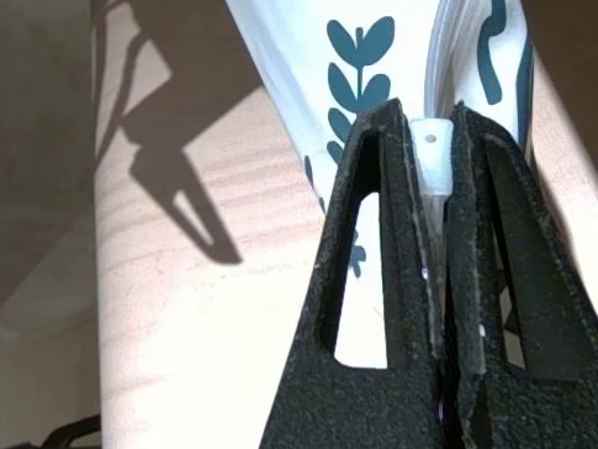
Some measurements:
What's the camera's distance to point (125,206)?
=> Around 348 mm.
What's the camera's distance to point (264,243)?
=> Around 310 mm.
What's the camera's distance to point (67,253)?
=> Around 1455 mm.
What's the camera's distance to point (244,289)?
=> Around 302 mm.
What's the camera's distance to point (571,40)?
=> Around 310 mm.
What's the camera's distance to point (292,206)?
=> Around 315 mm.
